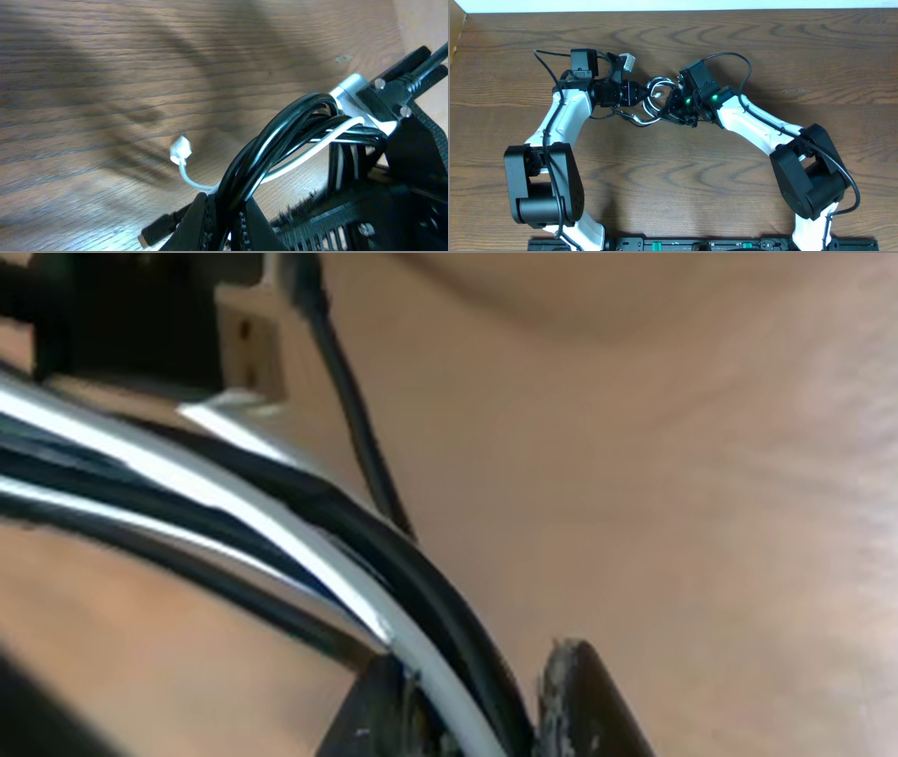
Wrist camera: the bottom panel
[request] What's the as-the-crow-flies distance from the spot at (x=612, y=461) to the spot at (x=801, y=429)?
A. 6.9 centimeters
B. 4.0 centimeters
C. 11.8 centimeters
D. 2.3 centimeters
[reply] B
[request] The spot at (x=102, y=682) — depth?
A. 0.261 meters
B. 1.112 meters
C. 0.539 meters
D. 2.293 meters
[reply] C
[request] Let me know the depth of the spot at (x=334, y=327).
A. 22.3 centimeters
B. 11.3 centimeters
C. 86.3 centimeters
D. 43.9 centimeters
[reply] A
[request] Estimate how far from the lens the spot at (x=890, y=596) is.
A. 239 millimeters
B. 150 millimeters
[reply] B
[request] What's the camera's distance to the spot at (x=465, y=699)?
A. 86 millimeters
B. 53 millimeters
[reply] A
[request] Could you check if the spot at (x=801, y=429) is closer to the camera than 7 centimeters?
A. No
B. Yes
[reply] A
